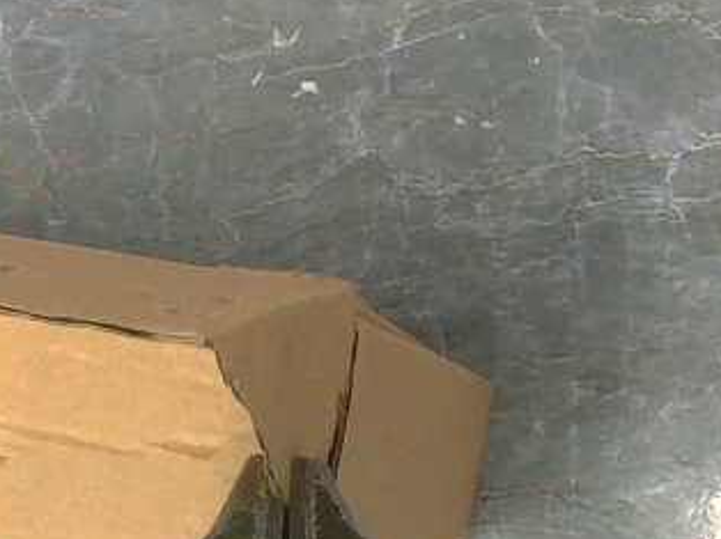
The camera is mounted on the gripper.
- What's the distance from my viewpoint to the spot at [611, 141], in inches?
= 13.1
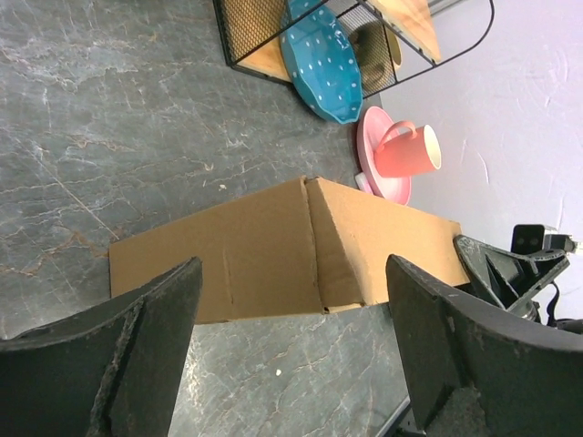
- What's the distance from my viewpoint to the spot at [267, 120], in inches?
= 17.5
